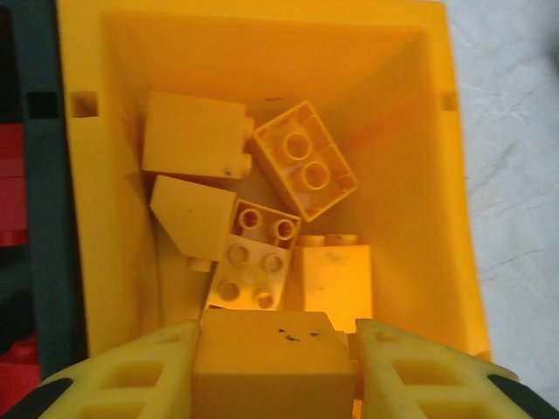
Using the yellow-orange lego at (266, 364) as the anchor, say whether the yellow-orange bin at (369, 61) is right or left of it in the image. Right
Suppose the yellow lego at (295, 152) doesn't move. Would the yellow-orange lego at (266, 364) have to travel farther from the camera or closer to the camera to reach it? Farther
Is the yellow lego at (295, 152) narrow enough to fit in a gripper that opens to 10 mm? Answer yes or no. No
